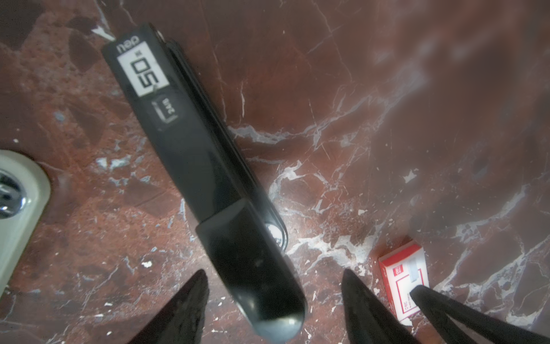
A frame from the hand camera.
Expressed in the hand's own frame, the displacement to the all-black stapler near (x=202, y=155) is 3 centimeters left, 6 centimeters up and 2 centimeters forward.
